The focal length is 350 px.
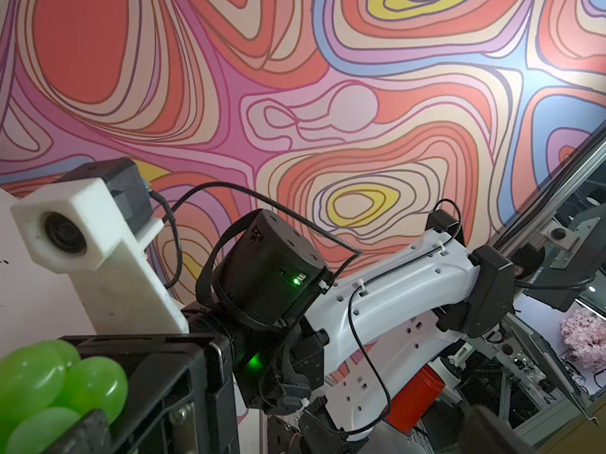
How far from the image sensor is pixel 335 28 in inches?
24.56

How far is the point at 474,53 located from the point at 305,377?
2.100 ft

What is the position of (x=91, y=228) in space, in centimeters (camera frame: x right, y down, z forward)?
(-8.6, 0.1, 13.8)

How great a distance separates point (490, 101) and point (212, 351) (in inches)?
28.46

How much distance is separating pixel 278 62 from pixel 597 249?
2.132 feet

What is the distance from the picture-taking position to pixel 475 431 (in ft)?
0.284

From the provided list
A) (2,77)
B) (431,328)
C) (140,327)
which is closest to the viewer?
(140,327)

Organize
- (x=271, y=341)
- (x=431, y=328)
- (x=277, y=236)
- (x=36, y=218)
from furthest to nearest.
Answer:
(x=431, y=328), (x=271, y=341), (x=277, y=236), (x=36, y=218)

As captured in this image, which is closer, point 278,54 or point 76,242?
point 76,242

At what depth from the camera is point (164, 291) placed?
17.6 centimetres

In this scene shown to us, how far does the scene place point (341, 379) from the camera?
0.484 metres

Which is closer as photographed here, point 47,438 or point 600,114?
point 47,438

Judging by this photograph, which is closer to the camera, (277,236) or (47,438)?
(47,438)

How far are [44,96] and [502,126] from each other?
2.821ft

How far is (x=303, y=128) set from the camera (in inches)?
26.48

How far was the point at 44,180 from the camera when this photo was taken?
0.650m

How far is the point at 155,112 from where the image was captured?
0.632 m

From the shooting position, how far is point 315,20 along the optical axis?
24.24 inches

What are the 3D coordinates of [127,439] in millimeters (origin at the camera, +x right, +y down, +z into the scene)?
(-61, 68, 118)

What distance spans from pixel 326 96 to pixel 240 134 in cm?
17.2

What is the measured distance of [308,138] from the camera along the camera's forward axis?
680mm

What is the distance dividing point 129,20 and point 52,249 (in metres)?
0.578

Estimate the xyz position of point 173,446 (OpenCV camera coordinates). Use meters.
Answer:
(-0.054, 0.085, 0.143)
